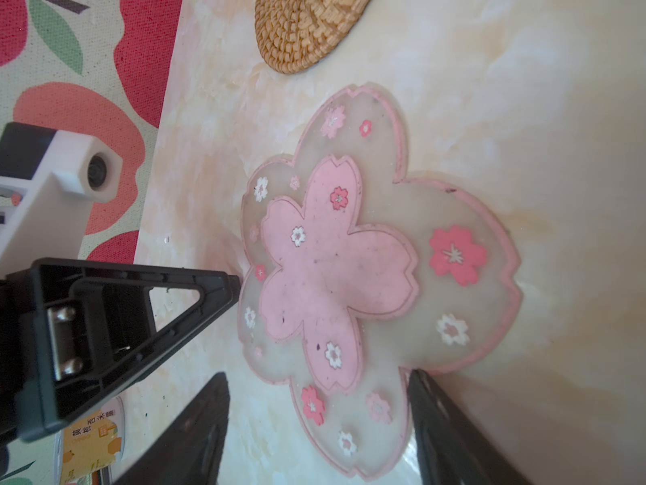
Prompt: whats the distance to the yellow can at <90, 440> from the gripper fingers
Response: 41.8 cm

